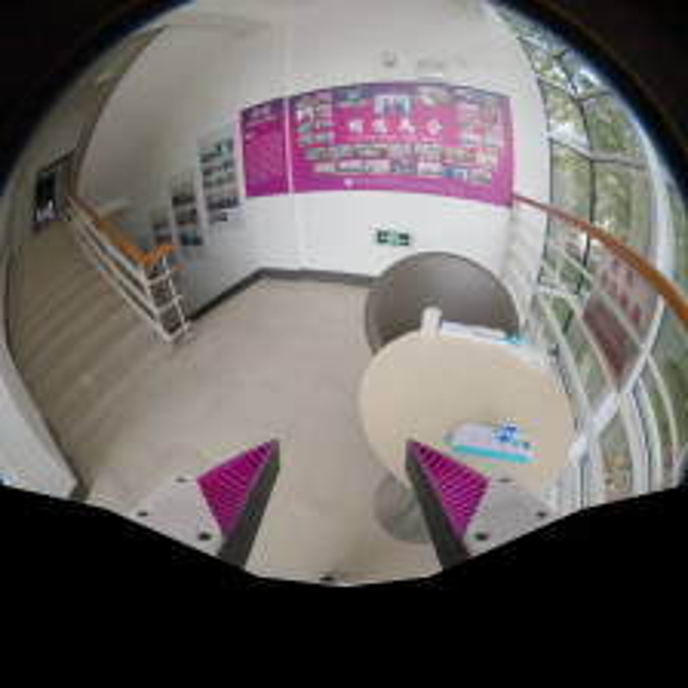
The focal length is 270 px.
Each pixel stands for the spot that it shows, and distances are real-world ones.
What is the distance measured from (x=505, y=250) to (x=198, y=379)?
285.7 centimetres

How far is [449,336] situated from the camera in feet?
2.65

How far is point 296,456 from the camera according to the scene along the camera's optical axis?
52.63 inches

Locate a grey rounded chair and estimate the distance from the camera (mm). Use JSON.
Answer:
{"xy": [425, 299], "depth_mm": 1362}

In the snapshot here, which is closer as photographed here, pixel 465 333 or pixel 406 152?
pixel 465 333

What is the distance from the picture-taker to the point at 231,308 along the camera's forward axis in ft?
8.85

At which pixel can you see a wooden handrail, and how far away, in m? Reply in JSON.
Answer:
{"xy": [130, 247], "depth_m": 1.488}

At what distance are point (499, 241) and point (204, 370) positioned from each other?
2.78 meters

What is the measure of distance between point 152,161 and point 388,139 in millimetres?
3784

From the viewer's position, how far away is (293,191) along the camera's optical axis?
2499 mm

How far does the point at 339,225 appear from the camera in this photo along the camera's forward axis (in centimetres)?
259.3

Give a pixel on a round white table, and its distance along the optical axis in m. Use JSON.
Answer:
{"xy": [431, 385], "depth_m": 0.642}

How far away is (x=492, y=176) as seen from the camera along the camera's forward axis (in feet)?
5.67

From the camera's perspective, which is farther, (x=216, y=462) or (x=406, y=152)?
(x=406, y=152)

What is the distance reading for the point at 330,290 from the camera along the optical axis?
288.7 centimetres

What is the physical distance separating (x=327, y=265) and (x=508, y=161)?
7.313 feet

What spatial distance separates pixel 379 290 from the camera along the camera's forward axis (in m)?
1.33

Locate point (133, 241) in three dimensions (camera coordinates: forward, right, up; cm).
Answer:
(388.3, -432.6, 209.1)

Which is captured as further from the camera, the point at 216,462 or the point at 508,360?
the point at 216,462

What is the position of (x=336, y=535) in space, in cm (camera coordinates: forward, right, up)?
(99.4, -3.7, -88.2)
